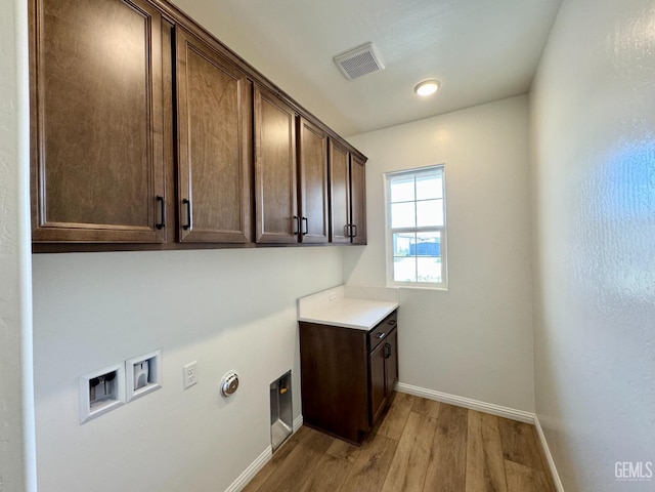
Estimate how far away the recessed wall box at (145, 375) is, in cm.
120.7
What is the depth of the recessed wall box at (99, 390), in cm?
108.4
